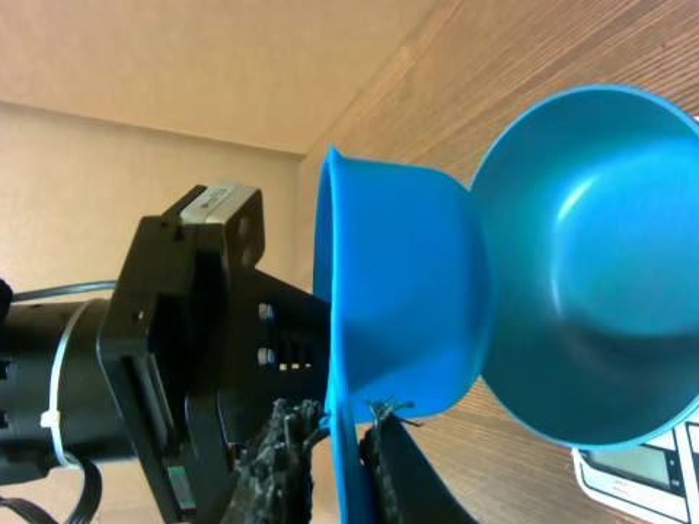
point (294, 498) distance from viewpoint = 64 mm
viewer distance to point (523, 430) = 372 mm
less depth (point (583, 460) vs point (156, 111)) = point (583, 460)
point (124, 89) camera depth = 694 mm
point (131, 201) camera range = 784 mm
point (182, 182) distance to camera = 832 mm
